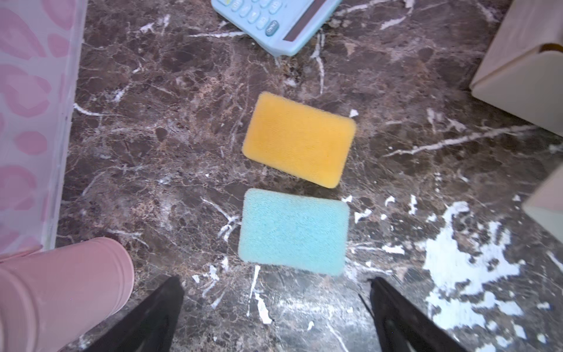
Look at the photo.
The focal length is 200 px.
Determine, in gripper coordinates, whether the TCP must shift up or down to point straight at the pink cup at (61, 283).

Down.

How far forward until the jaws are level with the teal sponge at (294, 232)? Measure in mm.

95 mm.

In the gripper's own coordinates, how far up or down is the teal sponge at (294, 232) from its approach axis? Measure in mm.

52 mm down.

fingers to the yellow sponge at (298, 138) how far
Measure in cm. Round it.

14 cm.

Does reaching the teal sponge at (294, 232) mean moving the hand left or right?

Right.

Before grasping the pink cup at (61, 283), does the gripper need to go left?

Yes.

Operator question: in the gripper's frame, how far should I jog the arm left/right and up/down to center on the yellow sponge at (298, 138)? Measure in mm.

25 mm to the right, then 27 mm up.

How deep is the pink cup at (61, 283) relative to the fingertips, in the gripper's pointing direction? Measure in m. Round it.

0.05 m.

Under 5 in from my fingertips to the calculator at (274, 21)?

No.

